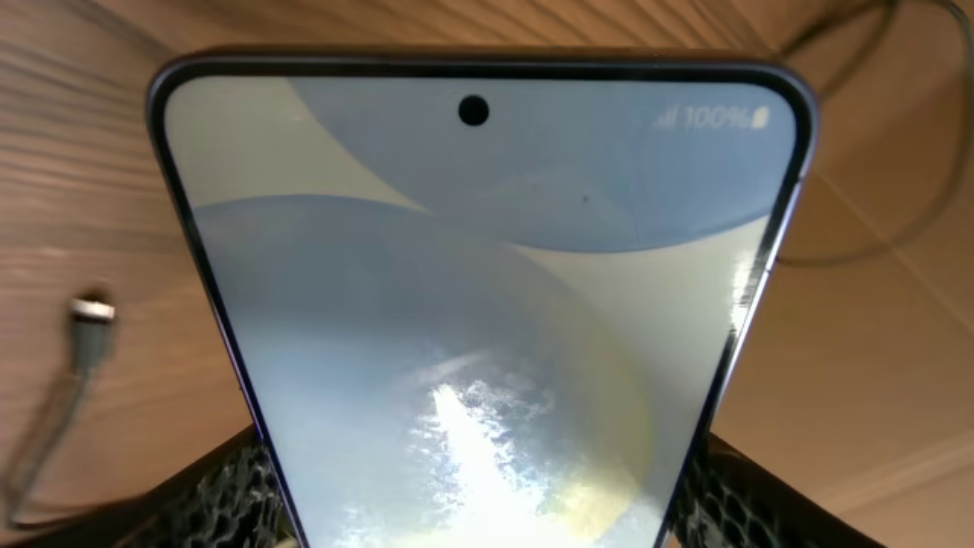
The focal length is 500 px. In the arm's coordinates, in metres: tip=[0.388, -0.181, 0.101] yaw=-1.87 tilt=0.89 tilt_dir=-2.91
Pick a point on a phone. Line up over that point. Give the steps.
Phone: pixel (484, 221)
Where the gripper would land: (482, 450)
Gap right in the image ≈ 0.013 m
Gap up in the image ≈ 0.045 m
Image right, in the arm's axes = (cos(yaw), sin(yaw)) = (cos(-1.87), sin(-1.87)) = (-0.295, -0.956)
Image up, in the arm's axes = (-sin(yaw), cos(yaw)) = (0.956, -0.295)
Move = gap right × image right + gap up × image up = 0.013 × (-0.295, -0.956) + 0.045 × (0.956, -0.295) = (0.039, -0.026) m
Target = tip + move = (0.388, -0.181) + (0.039, -0.026) = (0.427, -0.207) m
Length of the move = √(0.039² + (-0.026)²) = 0.047 m
Lined up already (within 0.02 m)? 0.047 ≥ 0.02, so no
